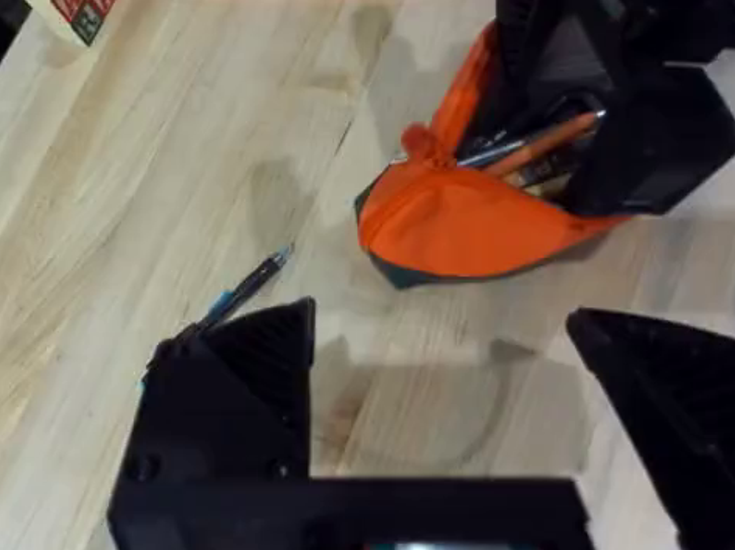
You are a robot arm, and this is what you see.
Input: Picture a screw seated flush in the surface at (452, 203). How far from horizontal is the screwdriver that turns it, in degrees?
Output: 24
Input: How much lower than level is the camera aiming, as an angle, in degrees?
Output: 75
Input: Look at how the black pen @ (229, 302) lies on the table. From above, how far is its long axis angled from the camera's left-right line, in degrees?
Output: 40
